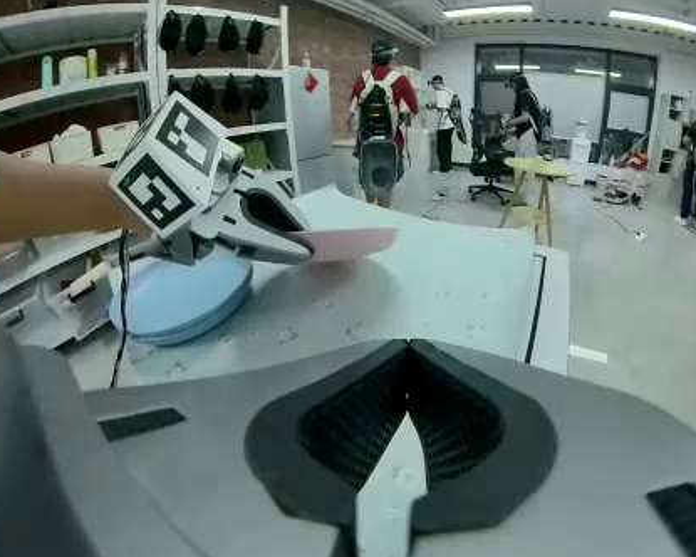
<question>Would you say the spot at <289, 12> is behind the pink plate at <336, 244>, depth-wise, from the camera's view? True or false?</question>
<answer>true</answer>
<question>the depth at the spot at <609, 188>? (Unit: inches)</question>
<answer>101.7 in</answer>
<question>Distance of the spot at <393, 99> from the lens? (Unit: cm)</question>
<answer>166.9 cm</answer>
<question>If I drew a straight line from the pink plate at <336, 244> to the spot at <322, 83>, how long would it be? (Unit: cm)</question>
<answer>249.3 cm</answer>
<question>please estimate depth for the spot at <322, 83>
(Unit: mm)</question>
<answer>2010 mm</answer>
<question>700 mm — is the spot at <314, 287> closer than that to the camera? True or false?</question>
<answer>true</answer>
